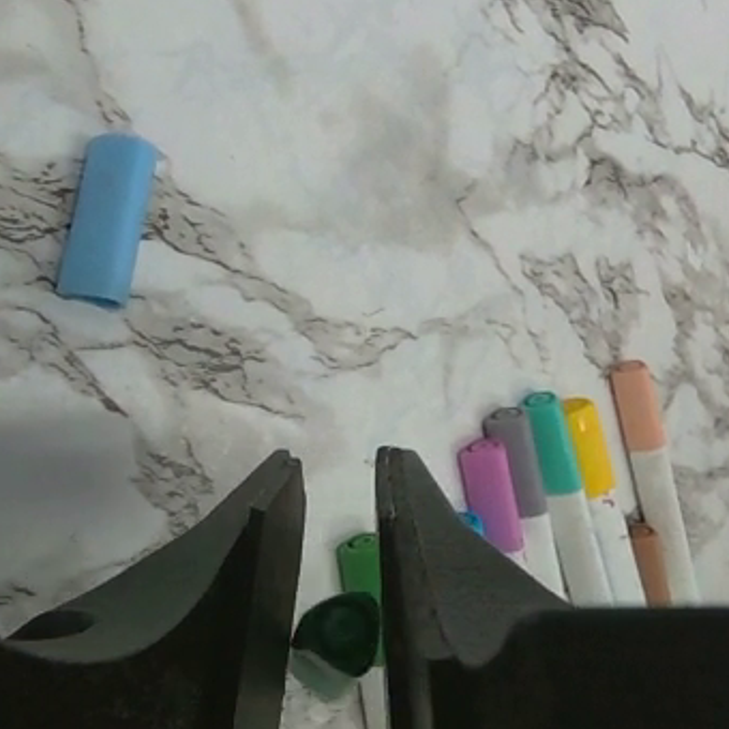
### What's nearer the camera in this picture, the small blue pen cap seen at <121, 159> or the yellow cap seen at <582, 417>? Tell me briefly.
It looks like the small blue pen cap is nearer.

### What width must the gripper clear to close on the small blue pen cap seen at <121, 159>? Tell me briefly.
1.2 cm wide.

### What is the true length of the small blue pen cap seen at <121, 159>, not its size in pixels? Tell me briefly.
Roughly 3.1 cm.

